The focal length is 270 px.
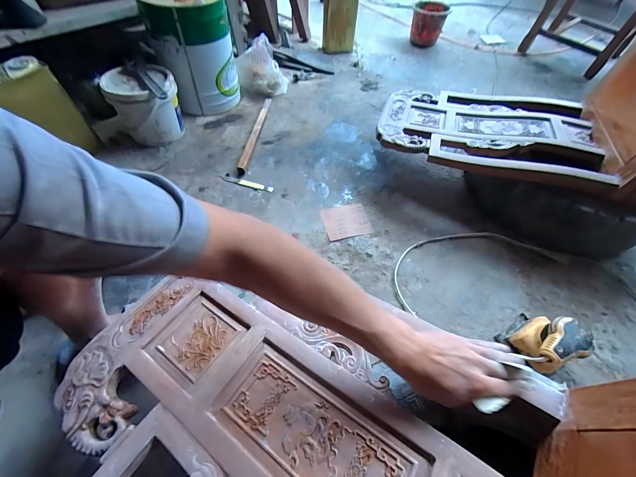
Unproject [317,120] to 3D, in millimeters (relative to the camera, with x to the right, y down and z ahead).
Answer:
(-1, -474, 1096)

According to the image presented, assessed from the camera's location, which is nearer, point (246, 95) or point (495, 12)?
point (246, 95)

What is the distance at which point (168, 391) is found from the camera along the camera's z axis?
1.264 ft

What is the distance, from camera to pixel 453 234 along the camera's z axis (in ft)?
2.566

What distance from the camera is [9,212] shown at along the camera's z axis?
0.150 meters

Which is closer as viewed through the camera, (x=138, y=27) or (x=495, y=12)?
(x=138, y=27)

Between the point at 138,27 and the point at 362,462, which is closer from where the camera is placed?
the point at 362,462

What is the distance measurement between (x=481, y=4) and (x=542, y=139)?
1526 millimetres

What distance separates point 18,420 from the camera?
499 millimetres

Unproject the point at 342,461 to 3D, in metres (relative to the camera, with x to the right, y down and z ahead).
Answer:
(0.028, 0.261, 0.321)

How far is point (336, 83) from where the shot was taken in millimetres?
1262

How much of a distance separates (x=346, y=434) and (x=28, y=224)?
1.207 feet

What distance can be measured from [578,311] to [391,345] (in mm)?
657

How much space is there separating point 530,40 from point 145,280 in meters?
1.980

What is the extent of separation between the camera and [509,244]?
765 millimetres

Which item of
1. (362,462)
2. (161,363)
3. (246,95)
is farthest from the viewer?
(246,95)

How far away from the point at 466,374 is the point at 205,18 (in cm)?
113.1

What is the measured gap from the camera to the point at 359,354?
0.398 meters

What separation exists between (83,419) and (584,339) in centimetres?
80.8

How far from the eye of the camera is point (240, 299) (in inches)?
18.50

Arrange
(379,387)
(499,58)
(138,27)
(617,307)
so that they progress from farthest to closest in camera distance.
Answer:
(499,58), (138,27), (617,307), (379,387)

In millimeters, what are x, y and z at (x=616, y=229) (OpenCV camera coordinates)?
(702, -20, 644)

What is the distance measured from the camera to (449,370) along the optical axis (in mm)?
316
